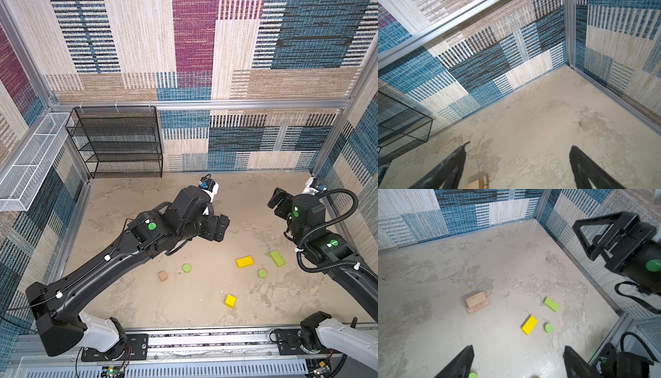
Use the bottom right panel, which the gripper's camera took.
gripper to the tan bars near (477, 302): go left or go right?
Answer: left
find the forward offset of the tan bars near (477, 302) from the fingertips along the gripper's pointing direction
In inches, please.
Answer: 9.3
